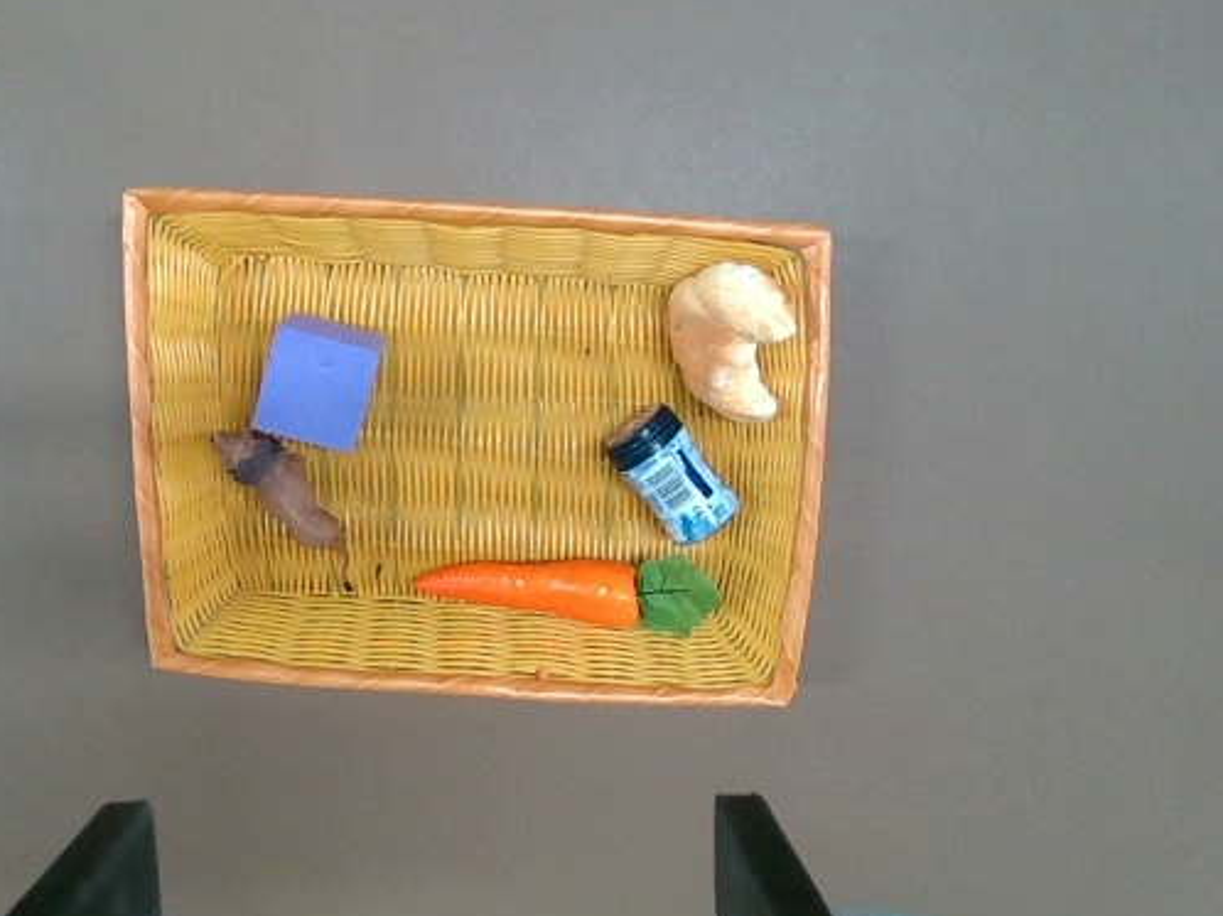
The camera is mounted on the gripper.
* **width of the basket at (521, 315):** 393 mm
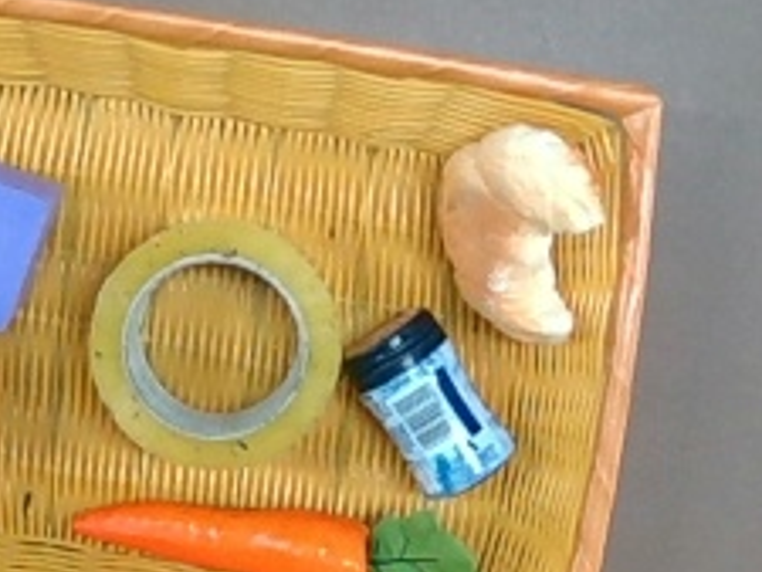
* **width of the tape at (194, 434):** 111 mm
